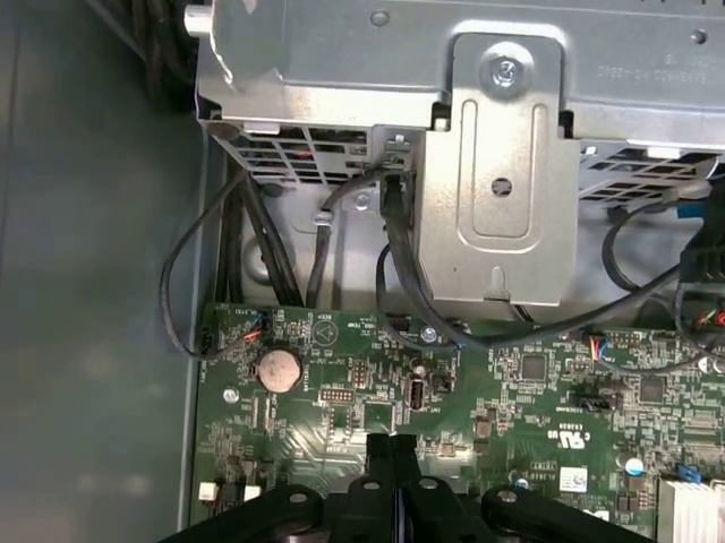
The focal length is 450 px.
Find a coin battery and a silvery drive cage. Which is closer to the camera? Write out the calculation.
Coin battery: at (279, 368), depth: about 21.3 cm
Silvery drive cage: at (499, 170), depth: about 13.8 cm
Compare the depths: 13.8 < 21.3
Answer: silvery drive cage
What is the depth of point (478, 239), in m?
0.138
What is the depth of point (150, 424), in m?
0.176
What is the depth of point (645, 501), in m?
0.214
